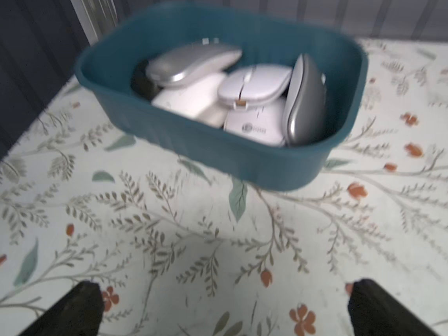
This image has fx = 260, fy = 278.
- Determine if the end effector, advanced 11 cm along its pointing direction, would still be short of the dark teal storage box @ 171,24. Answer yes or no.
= Yes
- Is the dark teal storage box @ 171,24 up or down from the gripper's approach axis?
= up
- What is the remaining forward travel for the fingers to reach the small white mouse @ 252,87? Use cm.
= 15.4
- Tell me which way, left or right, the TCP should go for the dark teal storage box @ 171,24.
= left
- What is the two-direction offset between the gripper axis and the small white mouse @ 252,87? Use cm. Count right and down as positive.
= [2.5, -2.7]
